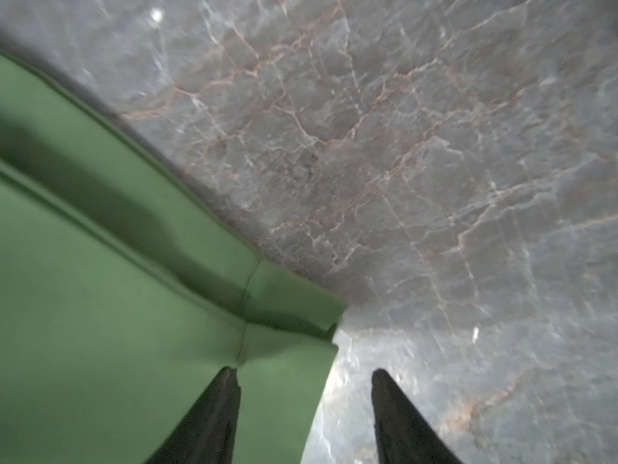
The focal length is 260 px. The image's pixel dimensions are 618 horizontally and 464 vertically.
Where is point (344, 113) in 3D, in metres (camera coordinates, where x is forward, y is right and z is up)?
(0.099, 0.013, 0.042)

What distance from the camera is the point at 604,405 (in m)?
0.110

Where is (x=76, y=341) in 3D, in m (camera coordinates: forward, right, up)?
(0.113, -0.103, -0.045)

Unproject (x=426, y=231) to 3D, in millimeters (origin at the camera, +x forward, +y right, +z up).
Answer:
(103, 46, 0)

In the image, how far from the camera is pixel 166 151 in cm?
10.6

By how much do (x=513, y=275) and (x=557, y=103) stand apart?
60mm

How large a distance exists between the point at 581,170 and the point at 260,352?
0.462ft

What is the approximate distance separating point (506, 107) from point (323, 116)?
6.6 cm

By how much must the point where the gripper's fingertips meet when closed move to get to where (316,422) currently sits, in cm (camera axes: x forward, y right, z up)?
(2.6, 0.4, -3.2)

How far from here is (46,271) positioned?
0.109 meters

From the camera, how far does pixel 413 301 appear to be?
108 mm

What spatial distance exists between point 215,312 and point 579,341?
15.1 centimetres

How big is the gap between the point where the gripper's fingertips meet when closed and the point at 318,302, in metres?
0.028

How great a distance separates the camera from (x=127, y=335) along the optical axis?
11.3 cm

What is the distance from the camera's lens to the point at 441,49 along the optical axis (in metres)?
0.093

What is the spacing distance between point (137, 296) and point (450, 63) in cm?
15.0

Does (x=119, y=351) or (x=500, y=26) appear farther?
(x=119, y=351)

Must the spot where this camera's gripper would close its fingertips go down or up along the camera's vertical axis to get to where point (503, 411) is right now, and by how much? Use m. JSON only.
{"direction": "down", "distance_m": 0.022}

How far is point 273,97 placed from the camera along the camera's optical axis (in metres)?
0.100

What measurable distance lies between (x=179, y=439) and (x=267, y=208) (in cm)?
7.3

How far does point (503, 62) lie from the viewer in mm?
92

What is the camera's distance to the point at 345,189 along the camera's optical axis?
4.05 inches

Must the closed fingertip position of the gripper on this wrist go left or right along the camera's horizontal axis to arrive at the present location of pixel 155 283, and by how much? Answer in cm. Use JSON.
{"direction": "left", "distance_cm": 6.5}
